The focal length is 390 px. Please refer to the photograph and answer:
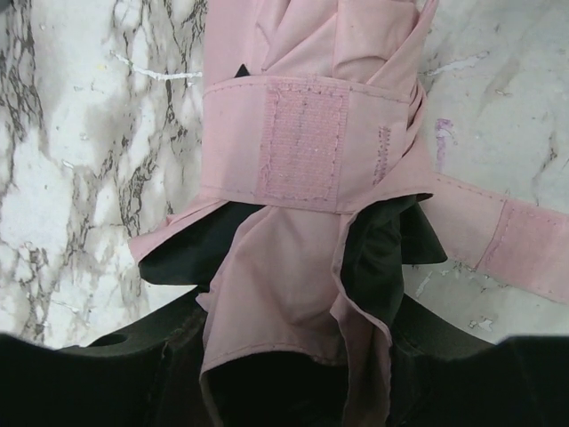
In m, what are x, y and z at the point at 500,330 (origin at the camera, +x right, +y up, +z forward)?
(0.082, -0.045, 0.139)

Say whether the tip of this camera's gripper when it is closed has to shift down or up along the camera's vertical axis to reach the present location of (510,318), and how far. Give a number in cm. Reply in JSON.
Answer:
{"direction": "down", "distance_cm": 1.9}

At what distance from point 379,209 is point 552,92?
0.082 metres

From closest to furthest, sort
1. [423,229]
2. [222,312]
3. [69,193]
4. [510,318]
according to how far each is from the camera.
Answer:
[222,312], [423,229], [510,318], [69,193]

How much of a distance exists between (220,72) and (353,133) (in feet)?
0.123

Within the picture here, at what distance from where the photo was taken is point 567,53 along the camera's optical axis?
0.114 metres

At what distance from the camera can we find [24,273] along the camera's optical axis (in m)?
0.213

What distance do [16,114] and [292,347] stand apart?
7.25 inches

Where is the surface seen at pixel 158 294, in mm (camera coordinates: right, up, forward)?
(-59, -38, 187)

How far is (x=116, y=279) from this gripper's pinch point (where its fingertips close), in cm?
9.9

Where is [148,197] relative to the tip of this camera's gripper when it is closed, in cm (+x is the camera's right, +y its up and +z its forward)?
(-6.6, 2.7, 2.8)

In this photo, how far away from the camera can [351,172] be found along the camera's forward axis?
0.284ft

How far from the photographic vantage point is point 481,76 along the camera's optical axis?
0.407ft

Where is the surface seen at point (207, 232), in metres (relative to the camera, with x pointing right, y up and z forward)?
(-0.020, -0.005, 0.102)

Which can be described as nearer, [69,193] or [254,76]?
[254,76]

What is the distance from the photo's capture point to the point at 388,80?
0.085m

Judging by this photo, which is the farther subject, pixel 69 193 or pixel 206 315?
pixel 69 193

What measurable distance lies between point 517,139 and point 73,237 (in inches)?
7.85

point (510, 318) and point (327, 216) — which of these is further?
point (510, 318)

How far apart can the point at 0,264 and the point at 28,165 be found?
0.201 feet

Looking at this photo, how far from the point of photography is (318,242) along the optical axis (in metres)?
0.086

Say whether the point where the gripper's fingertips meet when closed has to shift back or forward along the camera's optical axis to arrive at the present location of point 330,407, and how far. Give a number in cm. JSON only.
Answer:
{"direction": "back", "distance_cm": 5.8}

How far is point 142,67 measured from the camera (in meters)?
0.164

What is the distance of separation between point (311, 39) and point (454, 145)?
7.4 cm

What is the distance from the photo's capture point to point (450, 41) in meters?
0.125

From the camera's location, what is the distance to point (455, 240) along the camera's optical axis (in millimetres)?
136

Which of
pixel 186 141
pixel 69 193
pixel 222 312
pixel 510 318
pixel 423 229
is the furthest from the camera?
pixel 69 193
